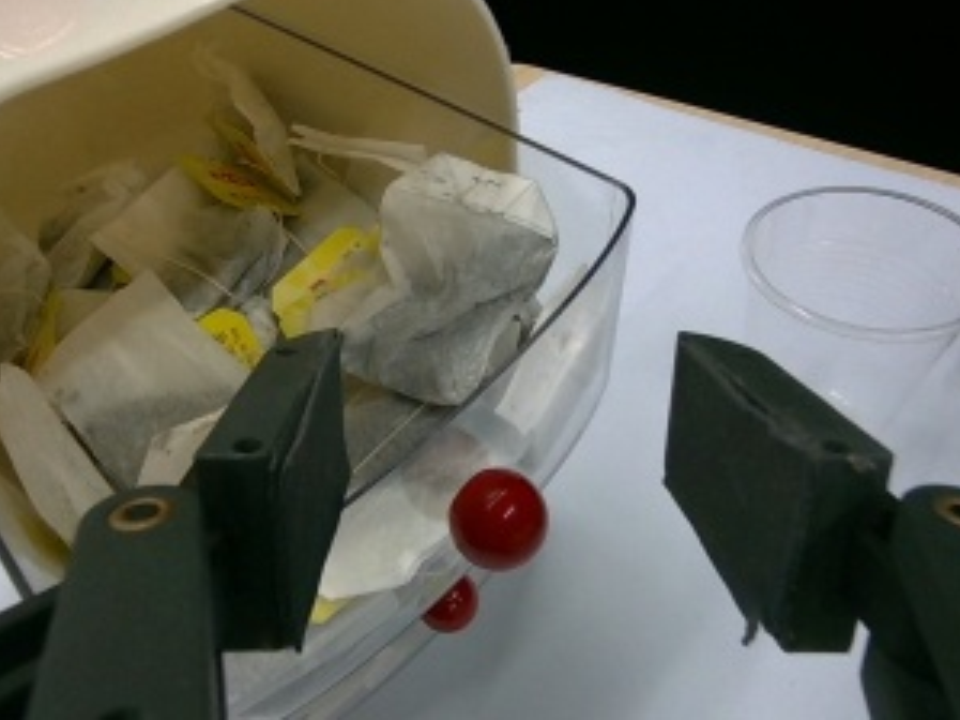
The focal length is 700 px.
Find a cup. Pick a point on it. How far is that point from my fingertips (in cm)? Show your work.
Where the fingertips would meet: at (516, 374), depth ~ 11.2 cm
Cup: at (874, 274), depth ~ 24.1 cm
Ahead = object depth - fingertip depth = 24.1 - 11.2 = 12.9 cm
Right of the fingertips ~ 13.8 cm
Down from the fingertips ~ -2.7 cm
Distance = sqrt(ahead**2 + right**2 + down**2) = sqrt(12.9**2 + 13.8**2 + (-2.7)**2) = 19.1 cm
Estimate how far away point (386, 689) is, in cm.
22.9
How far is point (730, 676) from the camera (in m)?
0.218
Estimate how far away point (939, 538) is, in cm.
6.2
